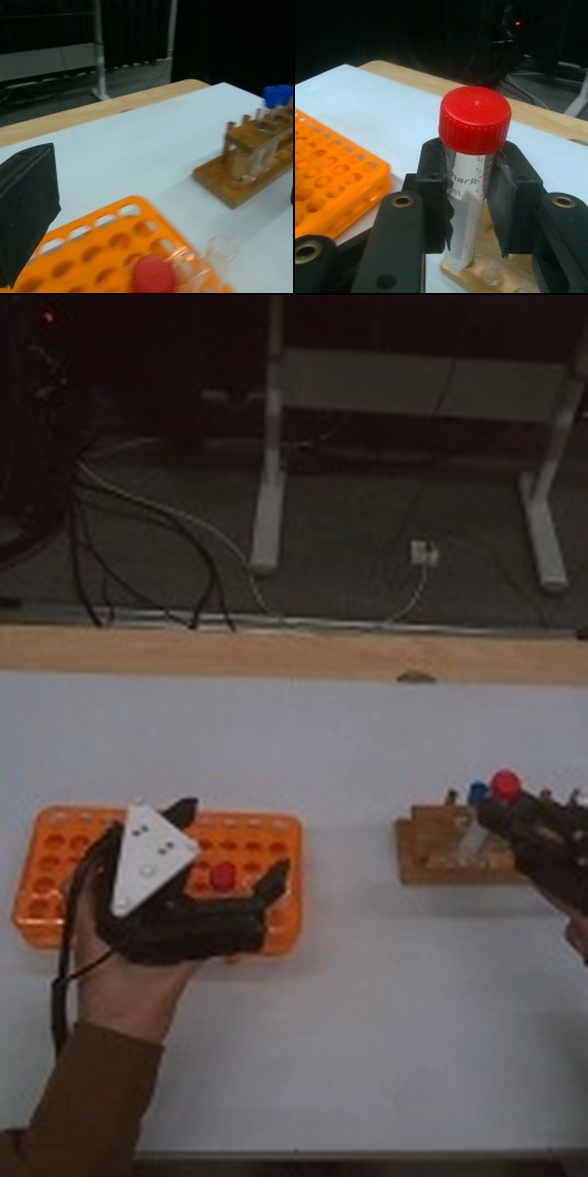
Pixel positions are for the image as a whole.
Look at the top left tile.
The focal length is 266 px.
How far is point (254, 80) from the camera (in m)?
1.182
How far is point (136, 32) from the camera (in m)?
2.363
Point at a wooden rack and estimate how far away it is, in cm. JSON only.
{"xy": [250, 165], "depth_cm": 30.8}
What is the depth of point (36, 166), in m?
0.080
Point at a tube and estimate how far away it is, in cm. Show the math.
Location: (154, 275)
Endpoints: (133, 273), (175, 273)
Span in pixels = 175 - 133 = 42 px
Actual span ≈ 1.7 cm
Depth = focal length · actual span / span in pixels = 266 · 1.7 / 42 = 10.8 cm
